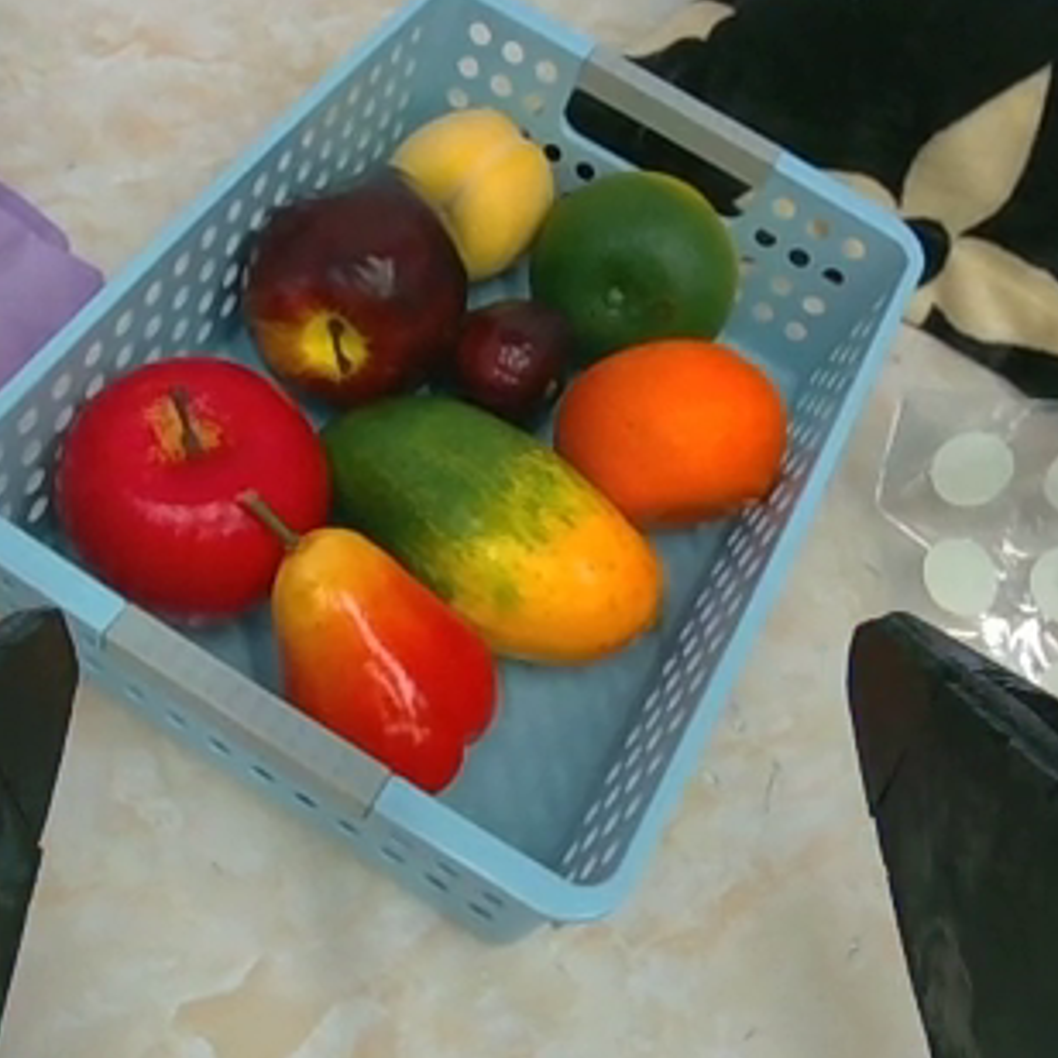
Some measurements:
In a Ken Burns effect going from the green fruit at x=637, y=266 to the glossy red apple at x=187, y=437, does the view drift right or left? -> Left.
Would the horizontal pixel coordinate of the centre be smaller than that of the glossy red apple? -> No.
